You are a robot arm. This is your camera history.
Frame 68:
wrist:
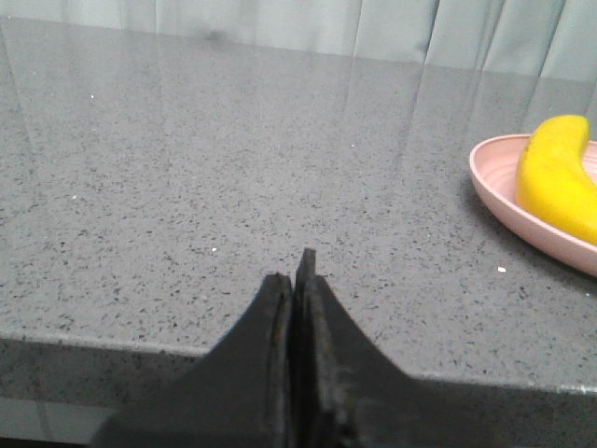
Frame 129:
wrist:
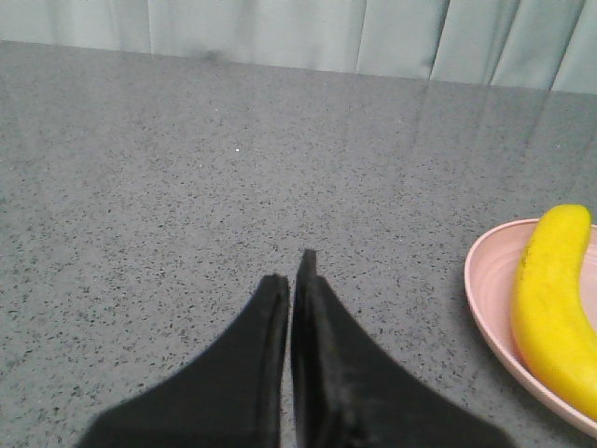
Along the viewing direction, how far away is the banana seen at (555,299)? 27 centimeters.
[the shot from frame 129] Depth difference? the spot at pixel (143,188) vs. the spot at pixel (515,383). The gap is 14 centimeters.
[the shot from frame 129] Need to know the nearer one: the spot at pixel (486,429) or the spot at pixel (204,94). the spot at pixel (486,429)
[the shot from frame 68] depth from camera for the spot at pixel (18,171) The depth is 30 centimeters.
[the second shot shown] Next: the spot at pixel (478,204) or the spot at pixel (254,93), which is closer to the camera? The spot at pixel (478,204).
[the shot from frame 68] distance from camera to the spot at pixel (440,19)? Its depth is about 71 centimeters.
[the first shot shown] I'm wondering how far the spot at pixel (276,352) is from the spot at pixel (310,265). The distance is about 4 centimeters.
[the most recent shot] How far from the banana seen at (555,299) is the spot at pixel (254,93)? Somewhere around 46 centimeters.
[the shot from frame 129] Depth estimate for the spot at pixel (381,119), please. 58 centimeters or so.
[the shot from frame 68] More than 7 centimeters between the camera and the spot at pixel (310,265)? Yes.
